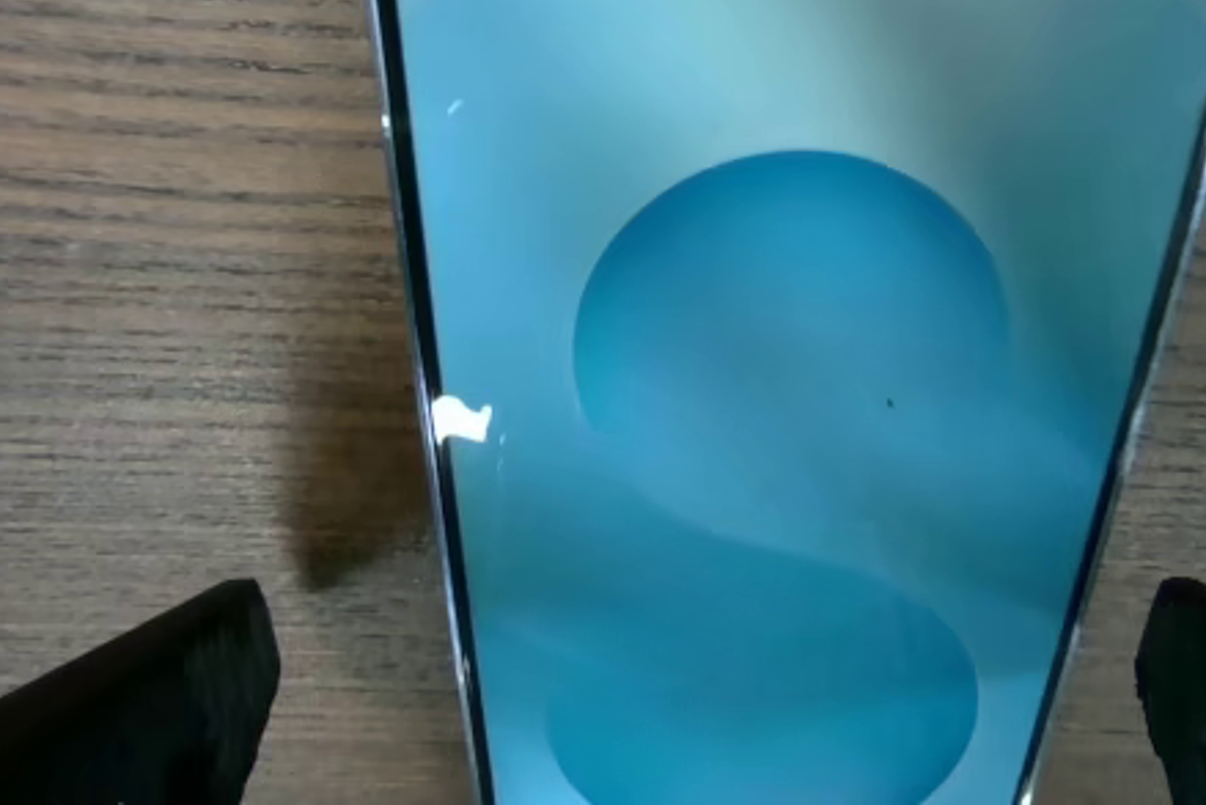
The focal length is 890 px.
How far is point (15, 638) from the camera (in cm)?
10.7
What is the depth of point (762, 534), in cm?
9.6
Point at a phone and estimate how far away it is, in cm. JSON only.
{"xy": [811, 64], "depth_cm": 7.5}
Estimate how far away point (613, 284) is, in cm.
8.4
